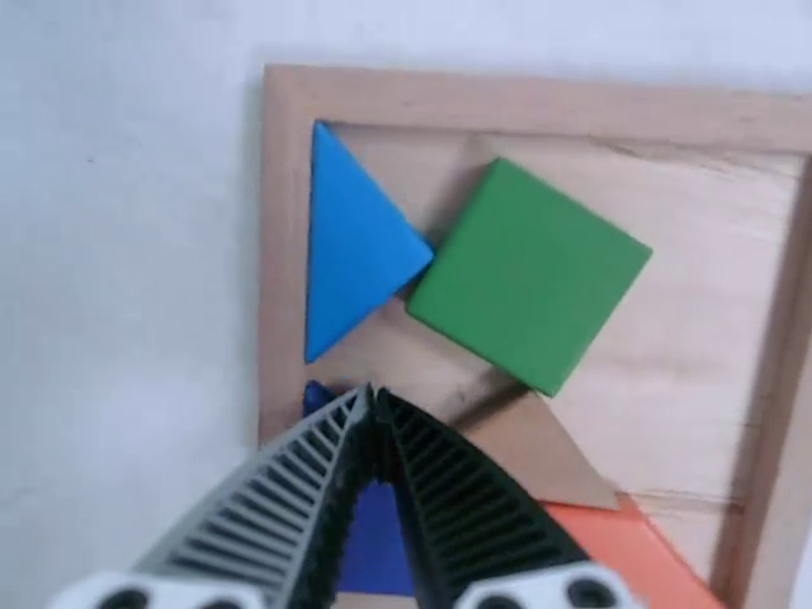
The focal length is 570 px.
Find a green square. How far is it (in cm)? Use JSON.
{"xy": [527, 272], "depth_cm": 11.2}
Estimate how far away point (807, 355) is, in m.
0.118
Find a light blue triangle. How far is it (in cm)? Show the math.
Location: (349, 242)
Endpoints: (309, 242), (431, 246)
Size in pixels = √((431 - 309)² + (246 - 242)²) = 122 px
Real size ≈ 2.4 cm
Depth = focal length × real size / size in pixels = 570 × 2.4 / 122 = 11.2 cm
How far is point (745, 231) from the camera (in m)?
0.114
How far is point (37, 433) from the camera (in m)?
0.129
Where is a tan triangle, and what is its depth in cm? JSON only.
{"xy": [546, 458], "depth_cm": 12.2}
